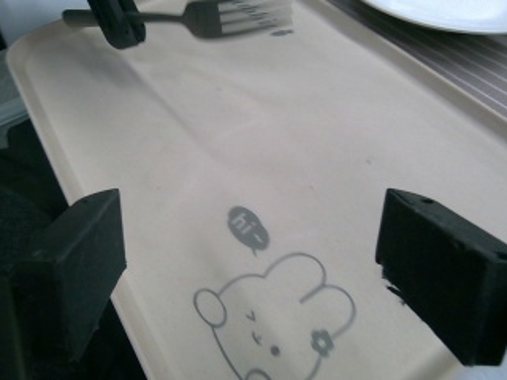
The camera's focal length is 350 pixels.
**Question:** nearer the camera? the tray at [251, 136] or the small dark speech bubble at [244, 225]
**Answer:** The small dark speech bubble.

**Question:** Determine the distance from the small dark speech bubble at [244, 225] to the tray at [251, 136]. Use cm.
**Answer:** About 6.9 centimeters.

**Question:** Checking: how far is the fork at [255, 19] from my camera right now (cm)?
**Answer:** About 31.6 centimeters.

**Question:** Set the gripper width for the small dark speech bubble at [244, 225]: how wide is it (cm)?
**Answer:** About 1.7 centimeters.

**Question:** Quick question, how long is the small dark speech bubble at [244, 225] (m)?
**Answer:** About 0.030 meters.

